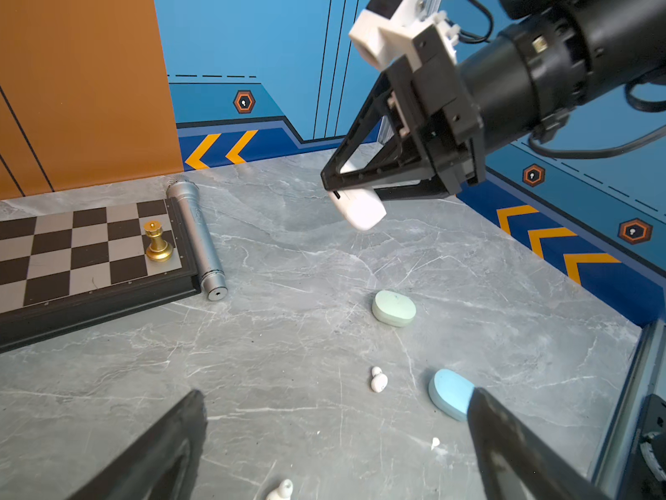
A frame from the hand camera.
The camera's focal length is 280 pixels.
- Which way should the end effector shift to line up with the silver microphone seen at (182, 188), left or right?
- Left.
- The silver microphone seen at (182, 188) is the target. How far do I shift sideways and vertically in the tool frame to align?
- 240 millimetres to the left, 37 millimetres down.
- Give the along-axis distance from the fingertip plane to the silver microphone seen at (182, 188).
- 377 millimetres.
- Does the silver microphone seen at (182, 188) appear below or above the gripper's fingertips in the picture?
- Above.
